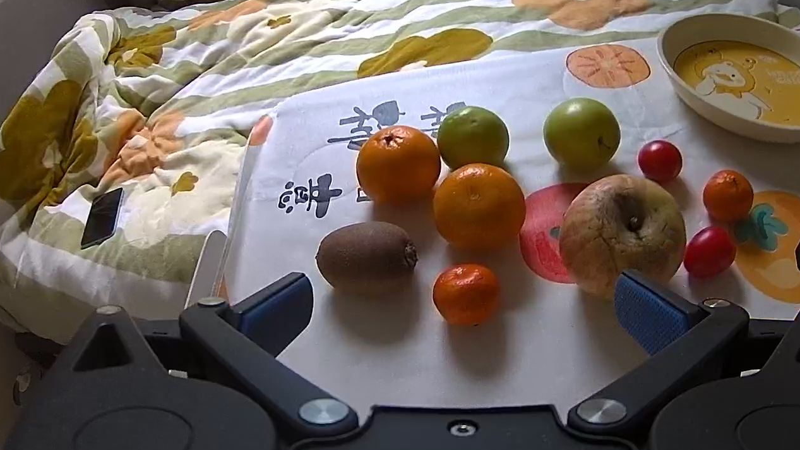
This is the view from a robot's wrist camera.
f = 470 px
Q1. Which is nearest the camera out of the kiwi and the flowered quilt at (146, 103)?
A1. The kiwi.

Q2. Along the viewing direction, how far away is the yellow bear bowl?
A2. 39.1 cm.

Q3. To pick up the kiwi, how wide is it across?
A3. 4.5 cm.

